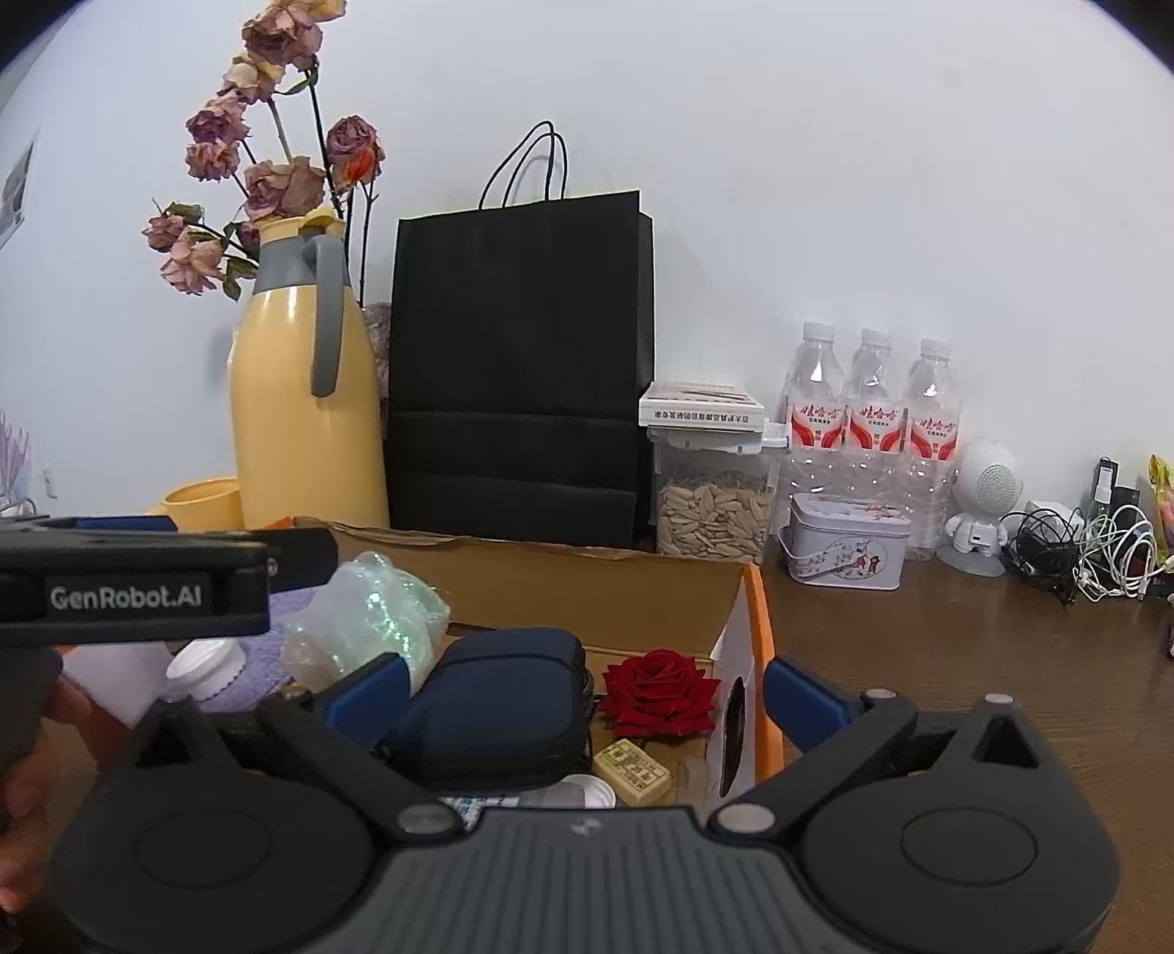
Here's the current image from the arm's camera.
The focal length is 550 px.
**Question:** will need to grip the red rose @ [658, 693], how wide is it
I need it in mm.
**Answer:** 52 mm

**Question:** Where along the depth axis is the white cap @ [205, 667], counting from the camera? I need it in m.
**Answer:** 0.185 m

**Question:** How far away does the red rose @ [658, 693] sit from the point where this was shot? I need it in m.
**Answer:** 0.249 m

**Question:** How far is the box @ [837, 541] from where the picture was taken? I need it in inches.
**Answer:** 16.6 in

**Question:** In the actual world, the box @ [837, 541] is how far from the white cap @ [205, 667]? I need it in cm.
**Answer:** 44.1 cm

